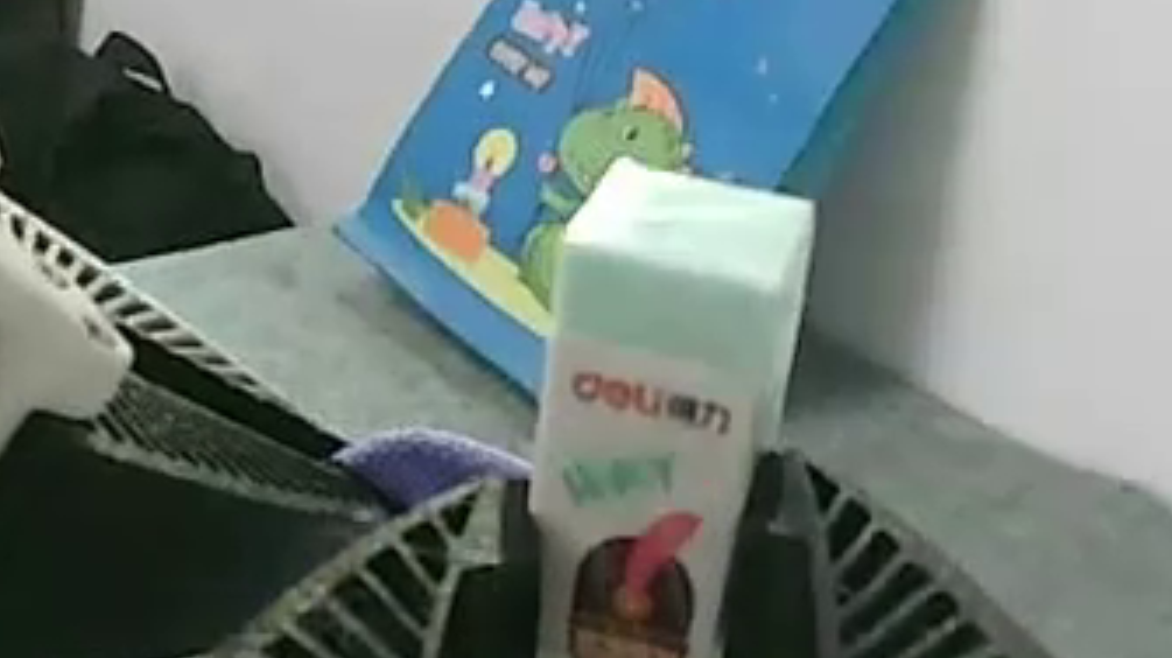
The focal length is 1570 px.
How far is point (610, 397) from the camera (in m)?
0.115
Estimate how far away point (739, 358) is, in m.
0.114
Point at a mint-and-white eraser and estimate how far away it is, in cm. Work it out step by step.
Pixel: (648, 512)
Endpoints: (536, 523), (728, 560)
Apparent span = √((728 − 536)² + (560 − 523)²) = 196 px
Actual span ≈ 1.5 cm
Distance from the camera = focal length × actual span / apparent span = 1570 × 1.5 / 196 = 12.0 cm
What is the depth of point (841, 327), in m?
0.643
